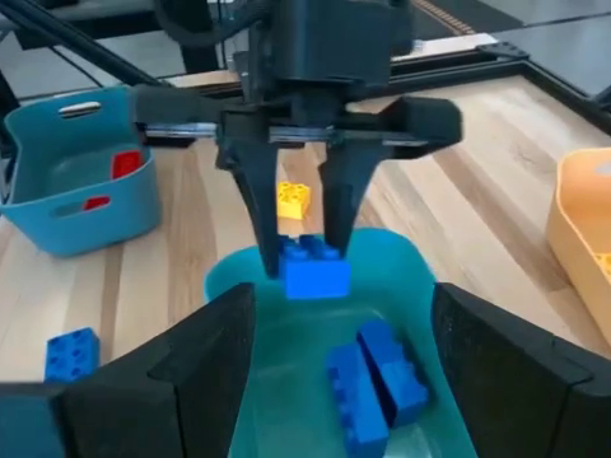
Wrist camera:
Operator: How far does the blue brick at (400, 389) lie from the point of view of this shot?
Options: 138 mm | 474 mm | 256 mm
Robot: 256 mm
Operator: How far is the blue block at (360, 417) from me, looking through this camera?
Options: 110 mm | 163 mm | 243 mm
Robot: 243 mm
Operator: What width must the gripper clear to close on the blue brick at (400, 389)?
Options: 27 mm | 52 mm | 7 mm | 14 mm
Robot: 27 mm
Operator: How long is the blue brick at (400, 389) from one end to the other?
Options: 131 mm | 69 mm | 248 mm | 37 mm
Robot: 69 mm
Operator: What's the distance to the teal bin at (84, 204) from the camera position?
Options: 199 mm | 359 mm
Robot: 359 mm
